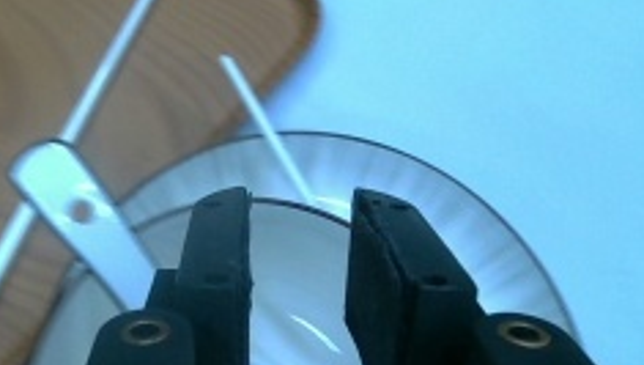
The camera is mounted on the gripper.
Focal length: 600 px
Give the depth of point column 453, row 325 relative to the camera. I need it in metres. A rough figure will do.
About 0.08 m
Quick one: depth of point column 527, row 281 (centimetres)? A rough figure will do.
About 22 cm
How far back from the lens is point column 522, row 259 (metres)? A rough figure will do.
About 0.23 m
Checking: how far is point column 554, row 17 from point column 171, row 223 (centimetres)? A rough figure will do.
About 25 cm
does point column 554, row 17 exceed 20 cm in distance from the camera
Yes
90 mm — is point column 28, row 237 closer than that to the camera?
No
